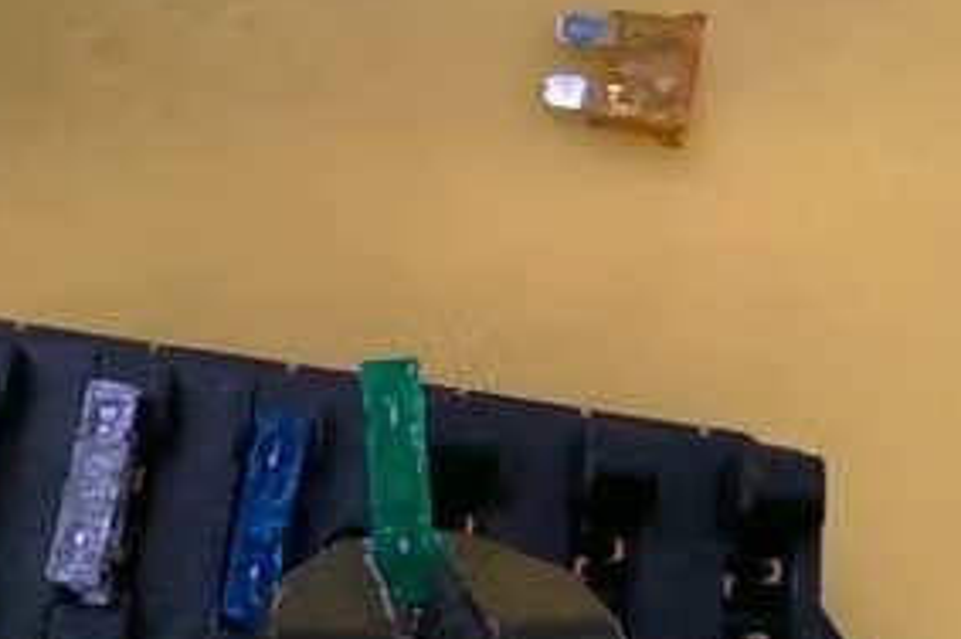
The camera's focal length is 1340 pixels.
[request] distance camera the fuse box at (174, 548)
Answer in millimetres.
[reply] Looks like 124mm.
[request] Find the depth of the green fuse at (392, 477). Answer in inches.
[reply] The green fuse at (392, 477) sits about 4in away.
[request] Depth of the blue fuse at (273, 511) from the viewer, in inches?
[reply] It's about 5in away.
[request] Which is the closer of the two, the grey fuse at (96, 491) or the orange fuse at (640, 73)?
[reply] It looks like the grey fuse is nearer.
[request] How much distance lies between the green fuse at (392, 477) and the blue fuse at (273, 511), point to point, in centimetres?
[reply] Looks like 2cm.
